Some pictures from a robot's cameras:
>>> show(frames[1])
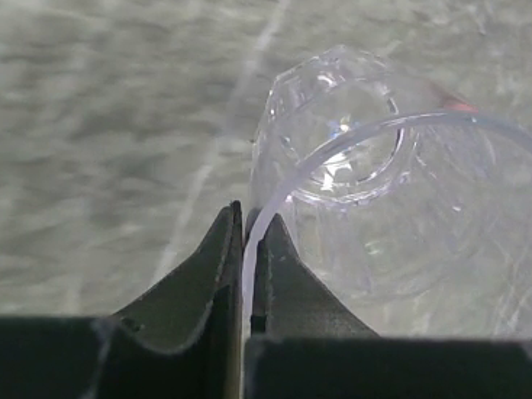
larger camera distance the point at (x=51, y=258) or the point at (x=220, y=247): point at (x=51, y=258)
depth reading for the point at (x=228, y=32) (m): 0.251
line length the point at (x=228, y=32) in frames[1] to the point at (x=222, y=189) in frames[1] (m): 0.075
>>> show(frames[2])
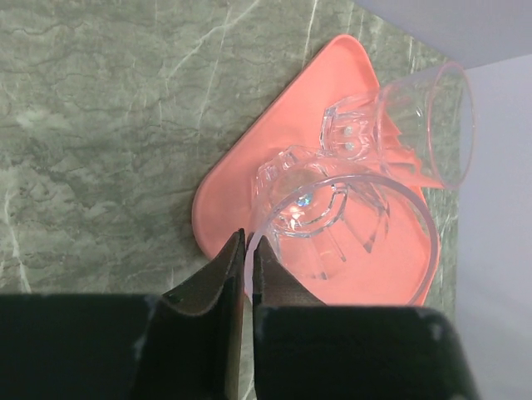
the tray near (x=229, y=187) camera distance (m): 0.198
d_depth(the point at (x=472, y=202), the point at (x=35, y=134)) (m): 0.355
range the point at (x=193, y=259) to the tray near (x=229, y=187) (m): 0.047
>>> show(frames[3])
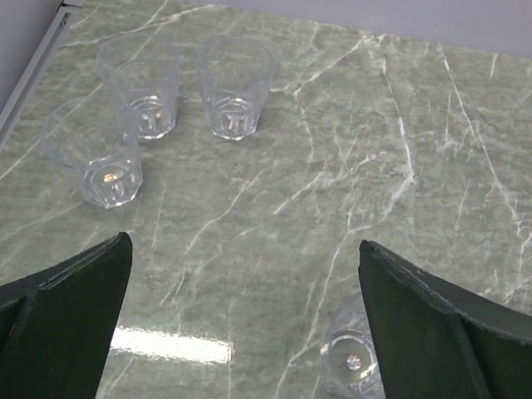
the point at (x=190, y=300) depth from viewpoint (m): 0.380
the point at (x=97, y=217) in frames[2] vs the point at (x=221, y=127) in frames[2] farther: point at (x=221, y=127) in frames[2]
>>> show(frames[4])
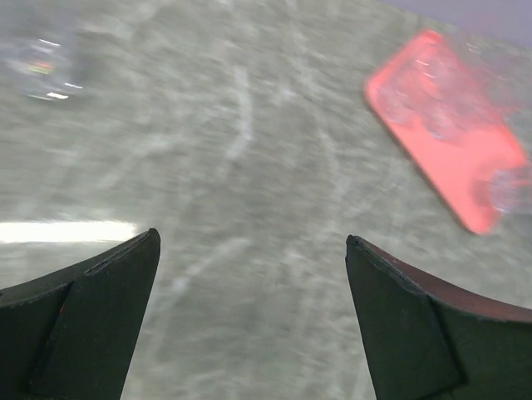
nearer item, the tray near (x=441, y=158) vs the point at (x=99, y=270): point at (x=99, y=270)
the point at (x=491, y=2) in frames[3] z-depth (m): 0.555
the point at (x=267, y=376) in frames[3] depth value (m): 0.355
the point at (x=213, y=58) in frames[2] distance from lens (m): 0.198
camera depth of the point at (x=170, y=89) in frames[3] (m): 0.478
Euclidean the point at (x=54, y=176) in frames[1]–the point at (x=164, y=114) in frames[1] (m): 0.052
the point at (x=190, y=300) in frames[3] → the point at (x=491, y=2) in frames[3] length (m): 0.565
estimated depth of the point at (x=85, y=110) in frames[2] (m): 0.153
